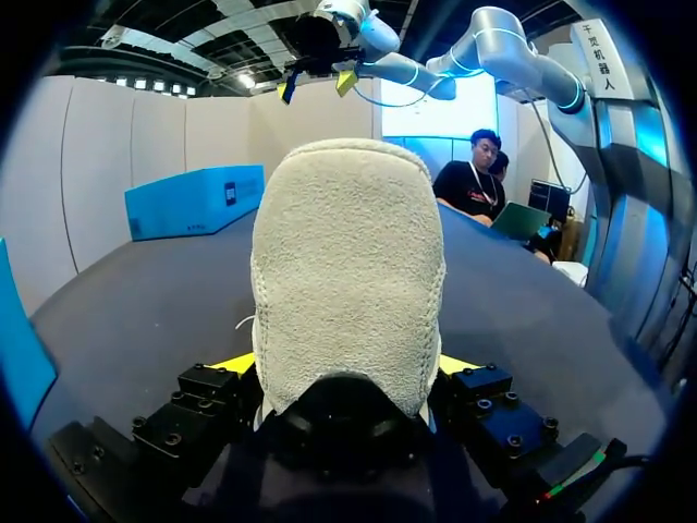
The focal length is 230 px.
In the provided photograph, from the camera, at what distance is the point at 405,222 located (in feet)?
0.175

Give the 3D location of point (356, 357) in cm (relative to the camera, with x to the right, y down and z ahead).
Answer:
(0.3, 2.4, 5.7)

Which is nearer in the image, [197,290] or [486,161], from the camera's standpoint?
[197,290]

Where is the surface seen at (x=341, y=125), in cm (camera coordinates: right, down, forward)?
(-4.7, -144.9, 205.0)

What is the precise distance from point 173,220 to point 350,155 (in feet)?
1.742

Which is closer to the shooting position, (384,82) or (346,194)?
(346,194)

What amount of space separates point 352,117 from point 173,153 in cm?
192.3

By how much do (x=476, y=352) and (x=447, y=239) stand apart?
285 mm

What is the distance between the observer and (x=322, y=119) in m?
2.052

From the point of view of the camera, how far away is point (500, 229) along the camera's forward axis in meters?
0.917

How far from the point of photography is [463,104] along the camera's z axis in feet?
4.253

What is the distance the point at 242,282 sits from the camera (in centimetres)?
24.1

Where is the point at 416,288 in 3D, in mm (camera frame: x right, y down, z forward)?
(18, 5, 57)

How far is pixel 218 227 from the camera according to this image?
1.453 feet

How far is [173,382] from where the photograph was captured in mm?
109

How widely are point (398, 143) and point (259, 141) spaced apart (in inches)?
62.18

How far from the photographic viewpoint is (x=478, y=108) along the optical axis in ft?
4.052

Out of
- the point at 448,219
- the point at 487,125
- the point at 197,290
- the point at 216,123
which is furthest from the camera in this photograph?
the point at 216,123

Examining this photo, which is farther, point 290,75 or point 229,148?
point 229,148

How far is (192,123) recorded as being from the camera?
5.642ft

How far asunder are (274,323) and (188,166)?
8.965 ft

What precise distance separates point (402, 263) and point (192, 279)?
11.04 inches

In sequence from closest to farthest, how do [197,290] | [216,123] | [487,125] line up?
[197,290] < [487,125] < [216,123]
